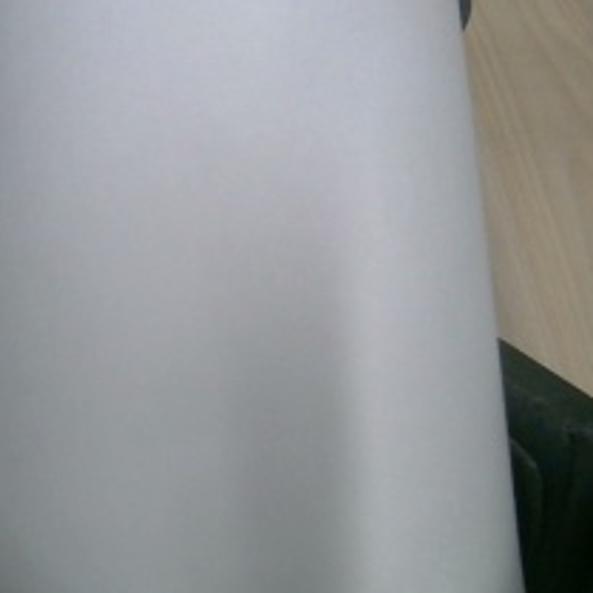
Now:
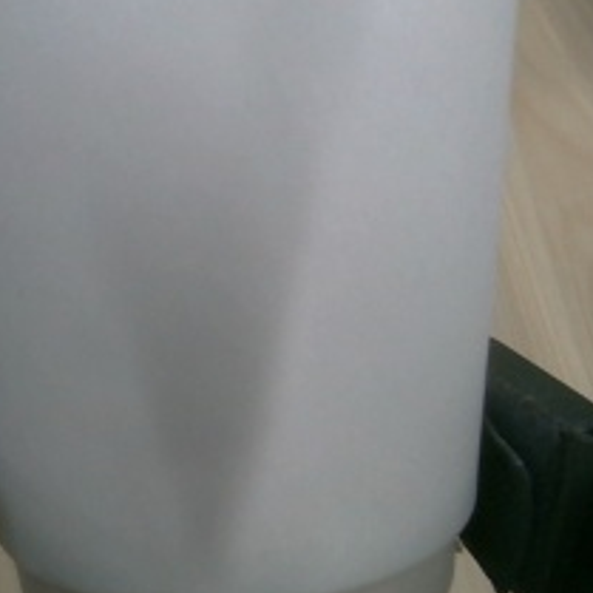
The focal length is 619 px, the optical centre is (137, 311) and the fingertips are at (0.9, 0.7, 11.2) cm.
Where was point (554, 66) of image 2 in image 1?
out of view
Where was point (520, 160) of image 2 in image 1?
[579, 226]
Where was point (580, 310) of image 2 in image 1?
out of view
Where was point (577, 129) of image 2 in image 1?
out of view
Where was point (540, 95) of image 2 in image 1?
out of view
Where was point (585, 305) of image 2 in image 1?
out of view
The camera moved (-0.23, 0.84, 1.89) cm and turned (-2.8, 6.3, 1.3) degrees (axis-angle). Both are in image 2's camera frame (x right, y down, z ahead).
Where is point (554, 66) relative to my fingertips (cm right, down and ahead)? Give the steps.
Match in image 1: out of view, so can't triangulate
Depth ≈ 25.1 cm
Right of the camera ≈ 17.1 cm
Down from the camera ≈ -10.1 cm
Offset = (right, down, depth) - fingertips = (17.1, -10.1, 25.1) - (0.9, 0.7, 11.2) = (16.2, -10.8, 13.9) cm
If I closed now, would that point be between the fingertips? no
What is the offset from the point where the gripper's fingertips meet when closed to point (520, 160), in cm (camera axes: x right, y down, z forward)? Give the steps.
Match in image 1: (579, 226)
Lens distortion: small
Corrected for the turn = (579, 226) rotated by (2.8, -6.3, -1.3) degrees = (484, 193)
Disparity in x = 484 - 520 = -36 px
Pixels from centre = 484 - 137 = 347 px
Depth = (focal length · move right - pixels from centre · move ahead) / disparity = (619 · (-0.23) - 347 · 1.89) / (-36) = (-142.37 - 655.83) / (-36) = -798.2 / (-36) = 22.2 cm
Right of the camera ≈ 13.9 cm
Down from the camera ≈ -5.5 cm
Offset = (right, down, depth) - fingertips = (13.9, -5.5, 22.2) - (0.9, 0.7, 11.2) = (13.0, -6.2, 11.0) cm
If I closed now, would that point be between the fingertips? no
